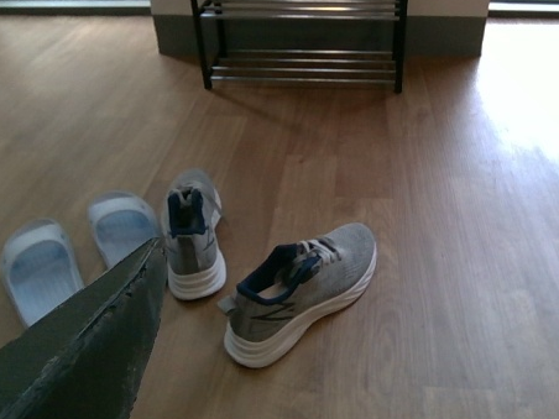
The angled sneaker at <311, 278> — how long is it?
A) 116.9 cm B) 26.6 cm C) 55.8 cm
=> B
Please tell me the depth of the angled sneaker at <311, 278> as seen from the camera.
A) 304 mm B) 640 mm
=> B
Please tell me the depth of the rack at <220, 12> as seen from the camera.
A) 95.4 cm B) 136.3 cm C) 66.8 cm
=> B
